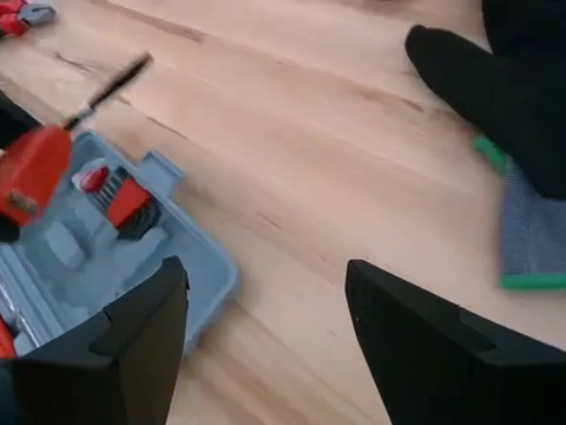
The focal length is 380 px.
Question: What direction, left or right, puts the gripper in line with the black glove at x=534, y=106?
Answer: right

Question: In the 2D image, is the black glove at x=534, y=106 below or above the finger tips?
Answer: above

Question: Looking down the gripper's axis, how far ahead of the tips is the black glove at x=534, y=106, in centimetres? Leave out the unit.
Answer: 11

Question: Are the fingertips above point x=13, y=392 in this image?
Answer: yes

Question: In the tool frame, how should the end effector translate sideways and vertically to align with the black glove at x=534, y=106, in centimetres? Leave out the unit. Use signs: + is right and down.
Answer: 14, -4

